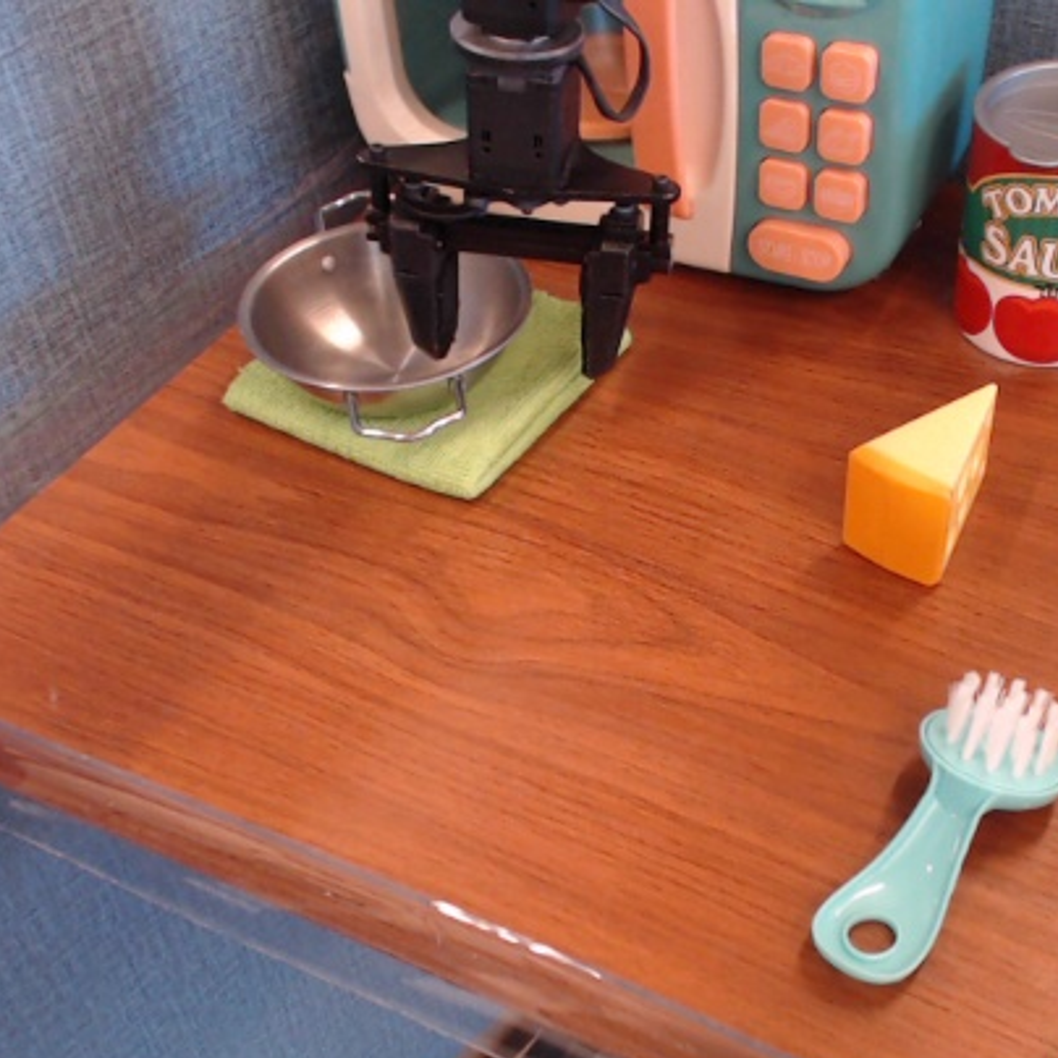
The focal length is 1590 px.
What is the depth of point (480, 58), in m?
0.47
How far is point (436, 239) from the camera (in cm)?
51.4
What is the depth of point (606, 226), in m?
0.51
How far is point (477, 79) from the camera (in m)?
0.48
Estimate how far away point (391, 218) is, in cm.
50.9
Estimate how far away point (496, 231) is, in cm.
51.7
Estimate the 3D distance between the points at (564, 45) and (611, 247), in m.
0.06
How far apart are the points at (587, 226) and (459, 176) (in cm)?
4.5
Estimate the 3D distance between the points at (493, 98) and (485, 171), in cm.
2.4
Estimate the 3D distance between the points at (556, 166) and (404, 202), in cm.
5.4
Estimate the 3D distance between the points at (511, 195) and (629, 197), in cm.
3.7
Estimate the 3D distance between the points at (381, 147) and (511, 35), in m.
0.07
